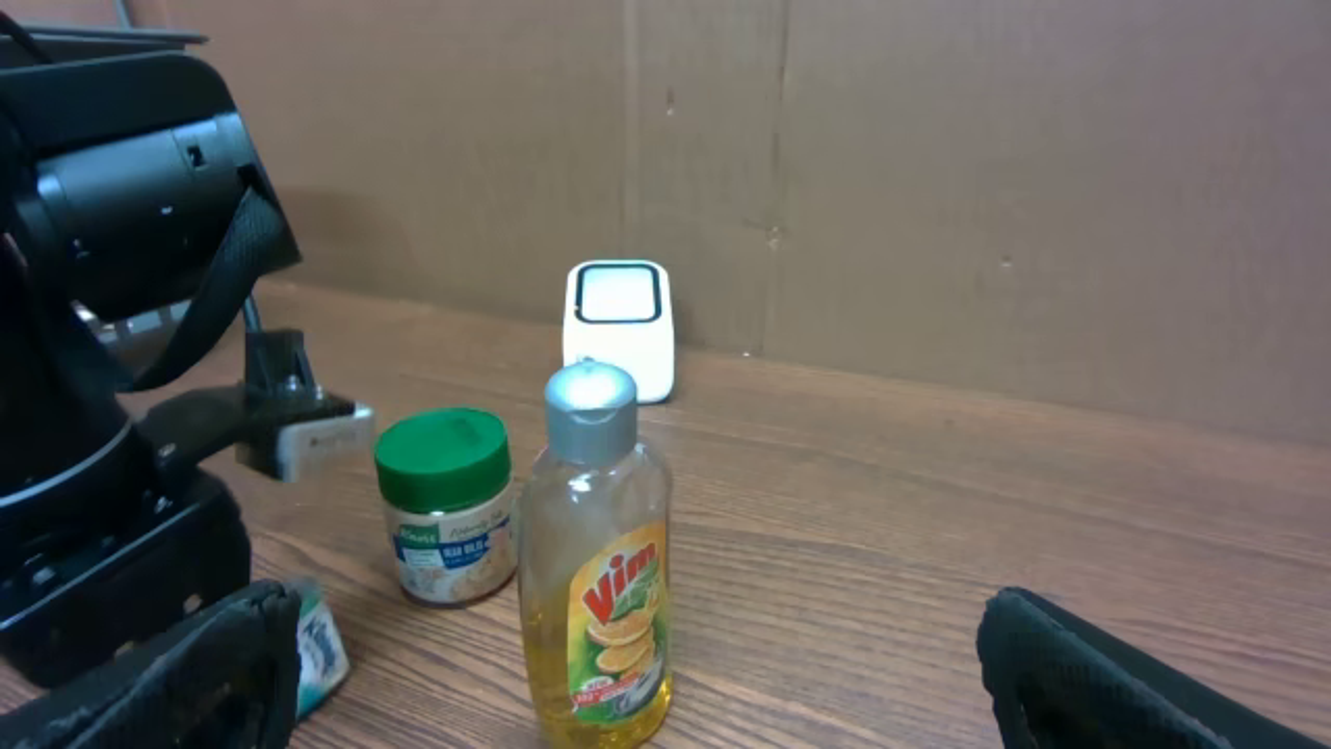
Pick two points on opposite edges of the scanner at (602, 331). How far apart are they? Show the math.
Physical size ≈ 9.1 cm
Edges: (562, 331), (674, 331)
Size in the image = 674 - 562 = 112 px
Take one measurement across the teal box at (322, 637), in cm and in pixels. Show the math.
Physical size ≈ 4.6 cm
Edges: (322, 593), (322, 702)
Size in the image = 702 - 593 = 109 px
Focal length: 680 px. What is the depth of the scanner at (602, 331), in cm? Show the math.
Distance = focal length · physical size / size in the image = 680 · 9.1 / 112 = 55.2 cm
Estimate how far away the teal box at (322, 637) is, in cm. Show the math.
Distance = focal length · physical size / size in the image = 680 · 4.6 / 109 = 28.7 cm
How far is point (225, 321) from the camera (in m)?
0.209
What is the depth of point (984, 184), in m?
0.524
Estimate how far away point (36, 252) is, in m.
0.175
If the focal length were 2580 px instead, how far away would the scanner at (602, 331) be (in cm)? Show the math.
Distance = focal length · physical size / size in the image = 2580 · 9.1 / 112 = 209.6 cm
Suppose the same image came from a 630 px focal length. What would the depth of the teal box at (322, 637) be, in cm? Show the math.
Distance = focal length · physical size / size in the image = 630 · 4.6 / 109 = 26.6 cm
